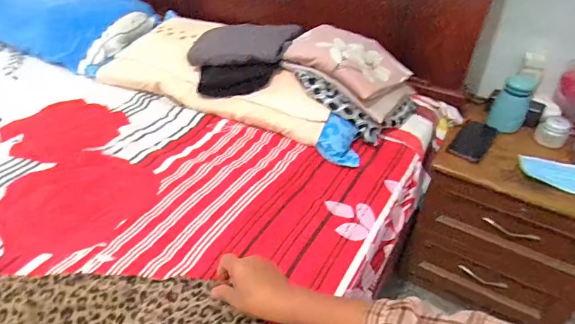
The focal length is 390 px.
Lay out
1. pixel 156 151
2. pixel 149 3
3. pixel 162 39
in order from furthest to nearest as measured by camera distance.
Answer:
pixel 149 3, pixel 162 39, pixel 156 151

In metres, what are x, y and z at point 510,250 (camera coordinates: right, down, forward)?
(0.527, 0.209, 0.929)

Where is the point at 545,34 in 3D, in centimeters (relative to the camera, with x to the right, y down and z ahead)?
(67.4, -33.3, 102.8)

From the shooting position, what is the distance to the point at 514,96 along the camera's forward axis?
94.4 centimetres

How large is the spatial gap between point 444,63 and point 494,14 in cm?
21.1

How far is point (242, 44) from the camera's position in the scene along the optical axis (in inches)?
36.00

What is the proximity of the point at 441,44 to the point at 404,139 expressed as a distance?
29.9 centimetres

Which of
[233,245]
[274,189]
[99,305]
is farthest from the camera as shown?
[274,189]

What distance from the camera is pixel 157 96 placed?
1.005m

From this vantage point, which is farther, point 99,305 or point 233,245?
point 233,245

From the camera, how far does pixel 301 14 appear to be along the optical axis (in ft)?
4.147

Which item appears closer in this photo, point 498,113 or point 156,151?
point 156,151

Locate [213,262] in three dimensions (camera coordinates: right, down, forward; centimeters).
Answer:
(-11.6, 15.8, 61.7)

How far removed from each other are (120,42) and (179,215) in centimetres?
67.5

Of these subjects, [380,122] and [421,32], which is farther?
[421,32]

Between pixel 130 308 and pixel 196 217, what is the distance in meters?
0.187

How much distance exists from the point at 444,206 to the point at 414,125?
0.220 metres

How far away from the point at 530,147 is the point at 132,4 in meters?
1.345

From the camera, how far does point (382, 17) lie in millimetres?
1095

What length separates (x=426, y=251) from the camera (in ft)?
3.403

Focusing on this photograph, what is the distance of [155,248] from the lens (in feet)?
2.066

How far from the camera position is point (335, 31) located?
938mm

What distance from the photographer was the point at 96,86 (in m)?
1.053
